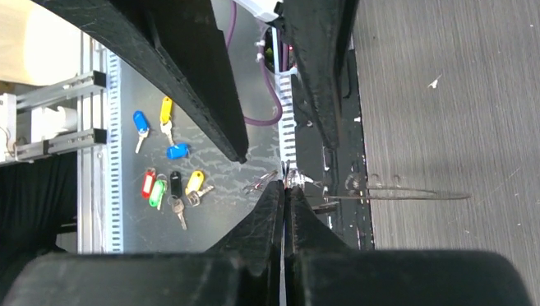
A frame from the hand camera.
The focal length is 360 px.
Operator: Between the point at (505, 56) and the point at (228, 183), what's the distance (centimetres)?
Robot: I'd say 42.7 centimetres.
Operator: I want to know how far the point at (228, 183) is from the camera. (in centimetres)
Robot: 58.0 centimetres, roughly.
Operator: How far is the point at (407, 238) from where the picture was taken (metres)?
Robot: It's about 0.455 metres away.
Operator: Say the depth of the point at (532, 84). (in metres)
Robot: Roughly 0.399 metres from the viewpoint.
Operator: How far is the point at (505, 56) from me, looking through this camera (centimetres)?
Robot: 41.3 centimetres or so.
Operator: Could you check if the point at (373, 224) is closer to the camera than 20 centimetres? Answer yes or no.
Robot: no
